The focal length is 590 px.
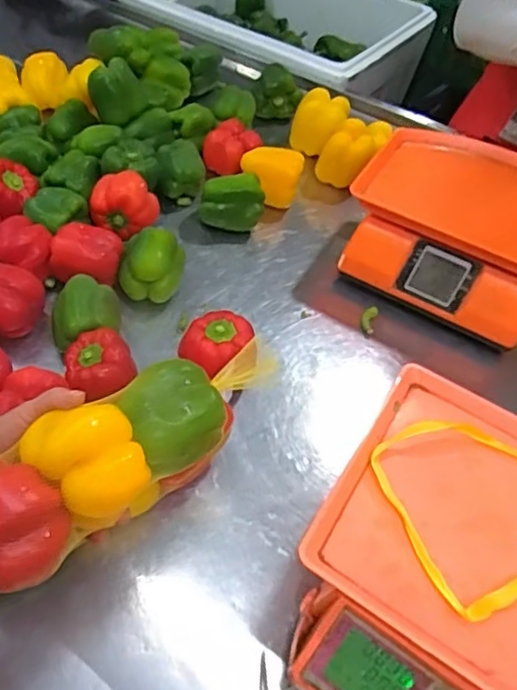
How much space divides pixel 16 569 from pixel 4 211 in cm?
52.9

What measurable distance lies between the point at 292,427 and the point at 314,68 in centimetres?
78.6

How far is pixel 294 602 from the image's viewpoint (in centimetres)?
56.0

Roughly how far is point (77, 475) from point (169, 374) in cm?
11.8

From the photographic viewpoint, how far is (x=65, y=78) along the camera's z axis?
0.966 metres

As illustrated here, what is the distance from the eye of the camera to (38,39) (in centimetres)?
125.3

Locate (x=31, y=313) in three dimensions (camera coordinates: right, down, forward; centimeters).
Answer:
(-26.9, -3.7, 65.9)

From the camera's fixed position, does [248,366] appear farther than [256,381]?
No

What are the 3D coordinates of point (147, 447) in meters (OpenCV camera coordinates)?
(-0.091, 0.081, 0.466)

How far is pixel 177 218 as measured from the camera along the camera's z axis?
885mm

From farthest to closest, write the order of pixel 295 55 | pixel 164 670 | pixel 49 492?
pixel 295 55
pixel 164 670
pixel 49 492

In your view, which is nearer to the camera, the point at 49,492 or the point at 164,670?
the point at 49,492

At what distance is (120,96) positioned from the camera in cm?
88.2

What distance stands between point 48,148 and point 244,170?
292 mm

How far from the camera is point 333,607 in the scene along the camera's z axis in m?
0.491

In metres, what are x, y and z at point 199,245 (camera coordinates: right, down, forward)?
(-0.091, -0.145, 0.847)

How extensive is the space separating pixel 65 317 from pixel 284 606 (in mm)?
373

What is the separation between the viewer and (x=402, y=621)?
0.456 metres

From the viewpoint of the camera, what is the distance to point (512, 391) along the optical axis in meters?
0.792

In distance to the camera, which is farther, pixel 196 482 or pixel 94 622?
pixel 196 482

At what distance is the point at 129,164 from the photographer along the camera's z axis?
80.9 cm

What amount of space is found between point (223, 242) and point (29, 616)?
1.758ft

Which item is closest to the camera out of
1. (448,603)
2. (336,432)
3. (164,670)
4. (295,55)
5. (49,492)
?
(49,492)
